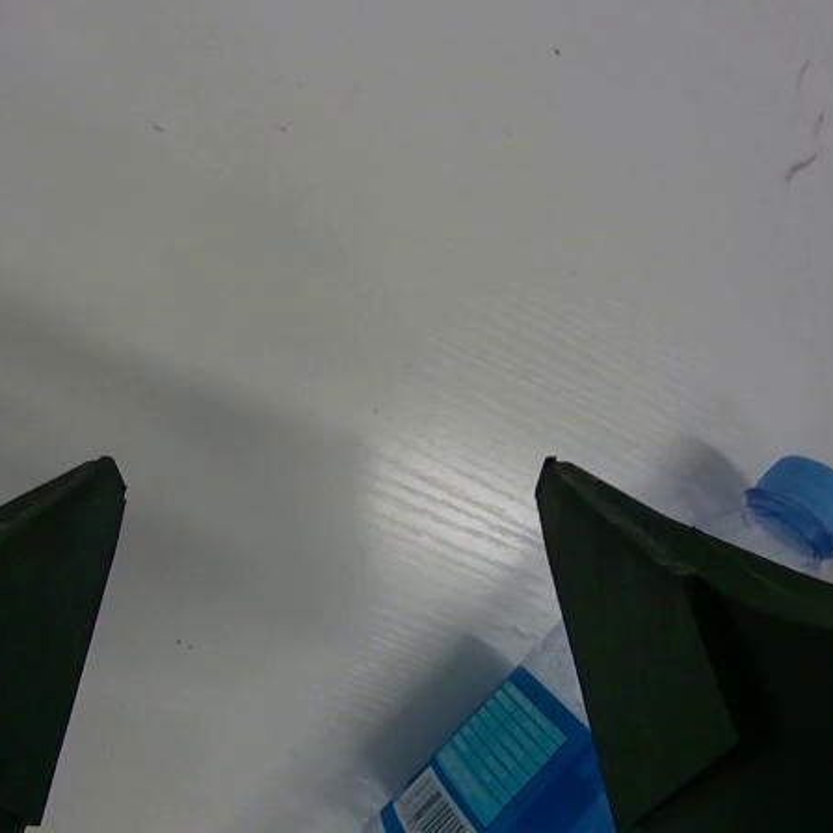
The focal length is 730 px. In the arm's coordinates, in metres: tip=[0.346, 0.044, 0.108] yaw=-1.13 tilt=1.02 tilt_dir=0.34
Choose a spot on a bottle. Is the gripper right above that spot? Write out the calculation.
Bottle: at (796, 517)
Spot straight below the gripper: (290, 484)
Offset right in the image ≈ 0.161 m
Offset up in the image ≈ -0.012 m
Image right, in the arm's axes = (cos(yaw), sin(yaw)) = (cos(-1.13), sin(-1.13)) = (0.427, -0.904)
Image up, in the arm's axes = (-sin(yaw), cos(yaw)) = (0.904, 0.427)
Move = offset right * image right + offset up * image up = 0.161 * (0.427, -0.904) + (-0.012) * (0.904, 0.427) = (0.058, -0.151) m
New position = tip + move = (0.346, 0.044) + (0.058, -0.151) = (0.404, -0.107) m
Distance to move = sqrt(0.058^2 + (-0.151)^2) = 0.162 m
Lined up (within 0.02 m)? 0.162 >= 0.02, so no
